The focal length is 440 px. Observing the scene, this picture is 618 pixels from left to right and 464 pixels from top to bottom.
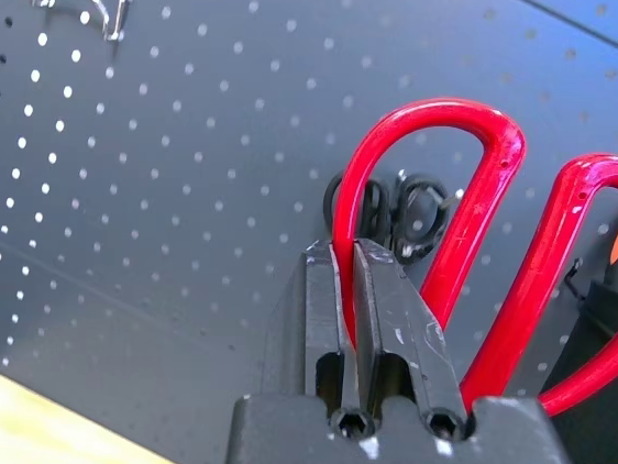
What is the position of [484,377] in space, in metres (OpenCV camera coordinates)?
(0.046, 0.038, 0.112)

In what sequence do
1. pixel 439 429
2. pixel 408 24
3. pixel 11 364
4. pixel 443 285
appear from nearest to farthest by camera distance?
pixel 439 429
pixel 443 285
pixel 408 24
pixel 11 364

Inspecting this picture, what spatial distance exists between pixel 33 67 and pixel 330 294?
11.09 inches

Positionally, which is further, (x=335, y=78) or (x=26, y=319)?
(x=26, y=319)

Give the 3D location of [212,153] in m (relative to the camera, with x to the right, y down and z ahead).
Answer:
(-0.062, -0.050, 0.277)

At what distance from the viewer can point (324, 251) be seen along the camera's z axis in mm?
119

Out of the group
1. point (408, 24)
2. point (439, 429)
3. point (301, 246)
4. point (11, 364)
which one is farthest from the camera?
point (11, 364)

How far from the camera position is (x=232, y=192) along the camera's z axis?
283 mm

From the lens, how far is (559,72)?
233mm

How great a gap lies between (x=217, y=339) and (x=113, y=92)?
0.182 metres

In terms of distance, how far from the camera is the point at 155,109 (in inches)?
10.79

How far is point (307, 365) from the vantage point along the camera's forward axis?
7.5 cm

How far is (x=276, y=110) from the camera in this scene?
262 mm

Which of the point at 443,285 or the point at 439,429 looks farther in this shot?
the point at 443,285

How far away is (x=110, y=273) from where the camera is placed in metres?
0.317

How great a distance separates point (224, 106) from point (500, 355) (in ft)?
0.707

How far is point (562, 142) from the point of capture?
0.798 feet

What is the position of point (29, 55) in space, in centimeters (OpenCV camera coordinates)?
(-17.8, -11.3, 27.6)

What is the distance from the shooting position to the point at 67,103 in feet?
0.925

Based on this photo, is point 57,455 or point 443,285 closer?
point 443,285

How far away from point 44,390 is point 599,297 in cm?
40.8

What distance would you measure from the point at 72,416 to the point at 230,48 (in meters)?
0.325

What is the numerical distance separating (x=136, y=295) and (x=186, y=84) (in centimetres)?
15.6
